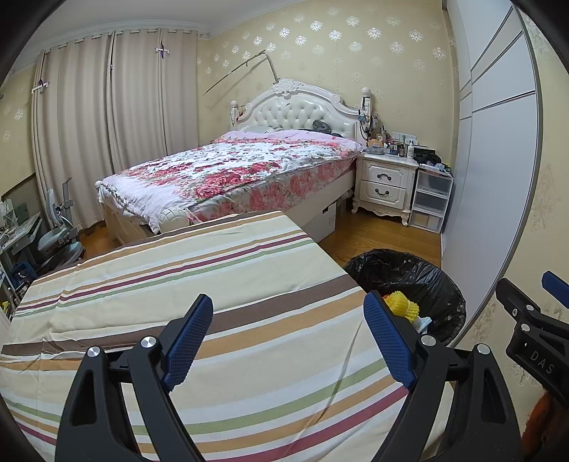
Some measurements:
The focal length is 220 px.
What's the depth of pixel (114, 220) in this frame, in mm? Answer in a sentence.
Measured from the camera, pixel (114, 220) is 1427 millimetres away.
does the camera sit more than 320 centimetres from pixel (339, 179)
No.
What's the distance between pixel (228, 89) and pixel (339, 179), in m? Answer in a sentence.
Pixel (339, 179) lies at a distance from pixel (228, 89) of about 2.341 metres.
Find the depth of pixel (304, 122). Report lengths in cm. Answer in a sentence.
The range from the camera to pixel (304, 122) is 214.8 centimetres.
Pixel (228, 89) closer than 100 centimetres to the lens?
No.
